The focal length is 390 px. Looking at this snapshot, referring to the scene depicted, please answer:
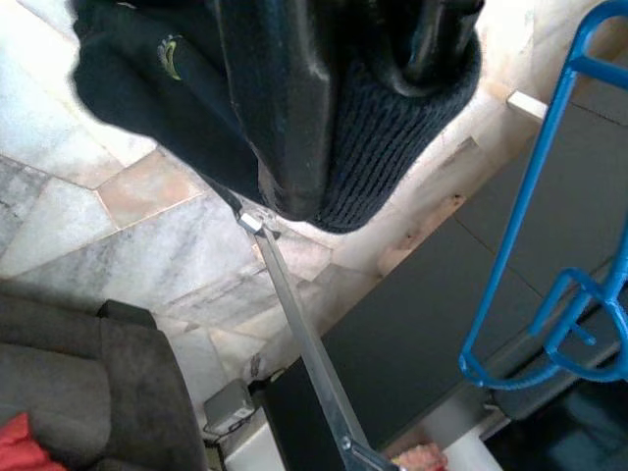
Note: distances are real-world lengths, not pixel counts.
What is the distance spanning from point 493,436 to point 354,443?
2.697 feet

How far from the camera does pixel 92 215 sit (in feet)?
2.68

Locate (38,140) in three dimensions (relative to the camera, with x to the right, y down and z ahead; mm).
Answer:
(-490, -184, 693)

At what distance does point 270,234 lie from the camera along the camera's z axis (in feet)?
1.92

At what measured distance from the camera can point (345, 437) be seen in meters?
0.34

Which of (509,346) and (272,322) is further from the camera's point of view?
(272,322)

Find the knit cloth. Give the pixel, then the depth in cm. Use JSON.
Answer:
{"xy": [392, 128], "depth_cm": 6.2}

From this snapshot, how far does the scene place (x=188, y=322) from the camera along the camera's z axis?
112.7cm

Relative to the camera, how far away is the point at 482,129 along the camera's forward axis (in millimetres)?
1145

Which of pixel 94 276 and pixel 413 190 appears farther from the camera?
pixel 413 190

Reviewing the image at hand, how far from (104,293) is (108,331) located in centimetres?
12.4

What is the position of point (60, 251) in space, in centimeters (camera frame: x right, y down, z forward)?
(-54.2, 1.7, 83.4)

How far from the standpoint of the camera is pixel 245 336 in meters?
1.28

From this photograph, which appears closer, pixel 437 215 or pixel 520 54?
pixel 520 54

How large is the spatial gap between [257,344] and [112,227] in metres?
0.67

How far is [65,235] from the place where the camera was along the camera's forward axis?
81.8cm

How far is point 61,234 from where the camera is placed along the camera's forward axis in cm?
81.3

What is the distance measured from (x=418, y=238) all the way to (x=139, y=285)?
0.85 meters
